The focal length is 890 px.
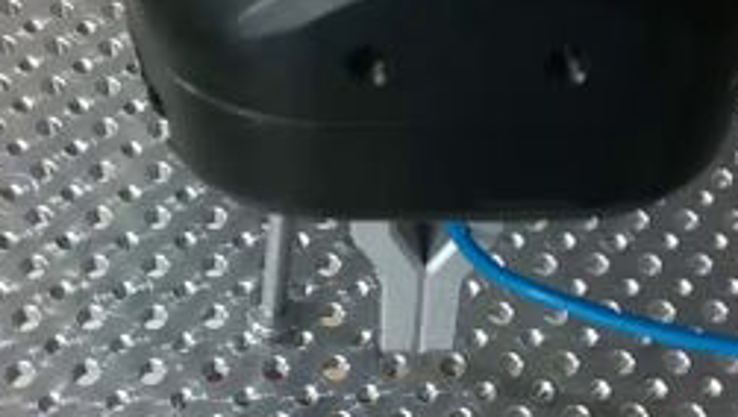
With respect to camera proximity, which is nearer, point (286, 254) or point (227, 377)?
point (286, 254)

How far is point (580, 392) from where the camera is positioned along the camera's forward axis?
11.85 inches

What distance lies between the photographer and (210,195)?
1.069 feet

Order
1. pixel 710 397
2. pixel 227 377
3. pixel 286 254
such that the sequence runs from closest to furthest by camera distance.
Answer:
pixel 286 254
pixel 227 377
pixel 710 397

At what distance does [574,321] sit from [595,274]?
0.023m

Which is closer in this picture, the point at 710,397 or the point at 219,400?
the point at 219,400

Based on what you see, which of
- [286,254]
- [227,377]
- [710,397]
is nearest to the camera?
[286,254]

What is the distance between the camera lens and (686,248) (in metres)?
0.341

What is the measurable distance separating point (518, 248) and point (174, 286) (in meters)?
0.125

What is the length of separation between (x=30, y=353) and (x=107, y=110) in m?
0.102

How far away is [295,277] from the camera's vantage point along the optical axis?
1.019 feet

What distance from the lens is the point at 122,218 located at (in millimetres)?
315

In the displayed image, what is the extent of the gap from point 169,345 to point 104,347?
21mm

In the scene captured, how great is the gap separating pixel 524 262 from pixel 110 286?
0.147 m

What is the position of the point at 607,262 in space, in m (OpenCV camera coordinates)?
(0.088, 0.020, 0.332)

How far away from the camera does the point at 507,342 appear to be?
0.308 metres

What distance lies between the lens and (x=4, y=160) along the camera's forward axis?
0.323 meters

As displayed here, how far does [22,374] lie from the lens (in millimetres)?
280

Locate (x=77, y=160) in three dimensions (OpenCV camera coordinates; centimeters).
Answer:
(-10.6, -1.8, 32.6)

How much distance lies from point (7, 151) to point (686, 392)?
255 millimetres

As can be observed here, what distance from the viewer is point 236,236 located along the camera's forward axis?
1.042 feet

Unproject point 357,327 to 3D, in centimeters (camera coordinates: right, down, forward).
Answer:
(-0.4, 4.1, 30.4)

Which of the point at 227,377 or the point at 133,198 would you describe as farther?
the point at 133,198
